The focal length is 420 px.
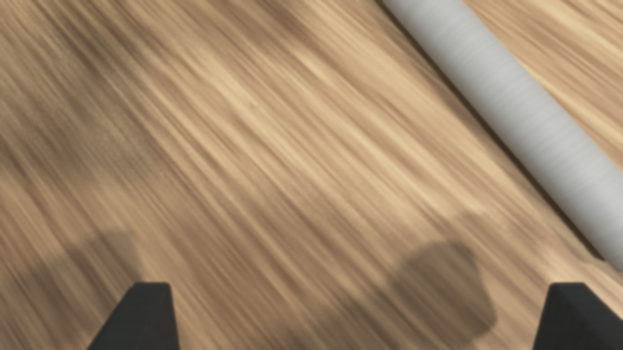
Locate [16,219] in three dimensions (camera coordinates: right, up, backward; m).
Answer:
(-0.088, -0.013, -0.126)

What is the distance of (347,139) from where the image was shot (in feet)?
0.39

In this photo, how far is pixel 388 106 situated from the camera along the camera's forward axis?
0.391 ft

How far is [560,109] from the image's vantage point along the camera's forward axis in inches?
3.92

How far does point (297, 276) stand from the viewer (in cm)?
11.2

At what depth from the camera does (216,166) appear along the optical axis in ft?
0.40

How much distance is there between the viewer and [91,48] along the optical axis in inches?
5.37

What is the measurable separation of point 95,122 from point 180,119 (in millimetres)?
27

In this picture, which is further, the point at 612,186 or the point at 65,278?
the point at 65,278

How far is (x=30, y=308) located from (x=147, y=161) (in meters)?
0.05

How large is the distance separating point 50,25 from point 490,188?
5.78 inches

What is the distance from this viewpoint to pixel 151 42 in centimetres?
13.4

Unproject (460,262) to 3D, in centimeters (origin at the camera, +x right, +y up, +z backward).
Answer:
(3.8, -2.2, -10.7)

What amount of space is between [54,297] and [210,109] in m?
0.07

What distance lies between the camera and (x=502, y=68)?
0.10 meters

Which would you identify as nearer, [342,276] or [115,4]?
[342,276]

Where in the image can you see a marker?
[523,118]
